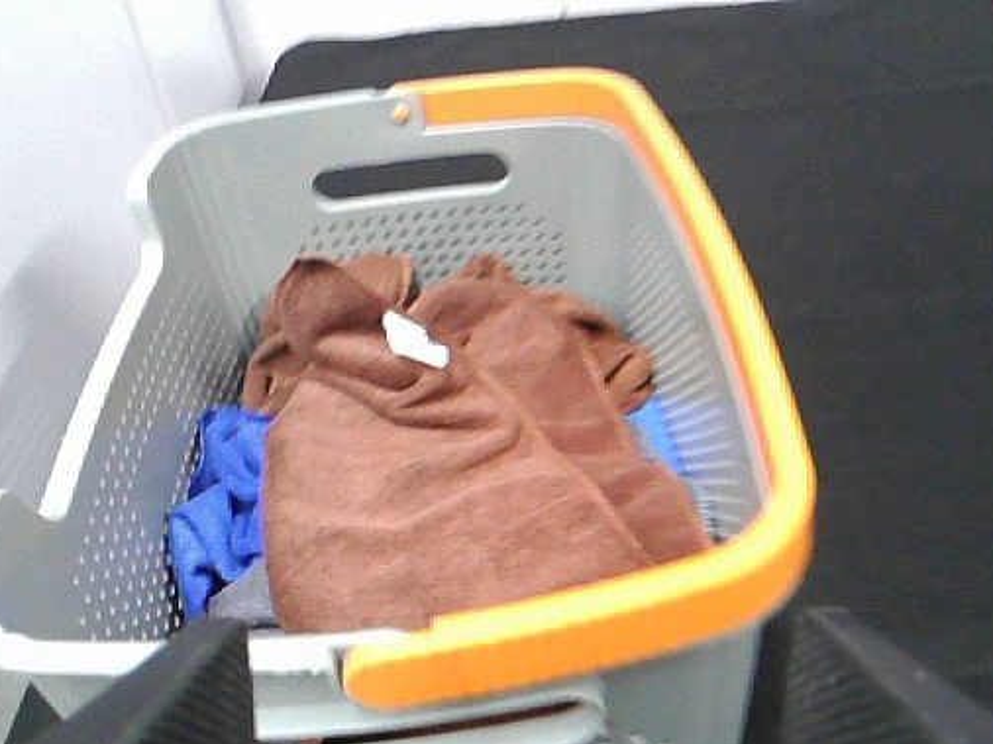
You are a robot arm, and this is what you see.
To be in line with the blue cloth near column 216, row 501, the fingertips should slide 0.139 m left.
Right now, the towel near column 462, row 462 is 0.342 m from the gripper tips.
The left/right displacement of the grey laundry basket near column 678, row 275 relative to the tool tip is 0.078 m right.
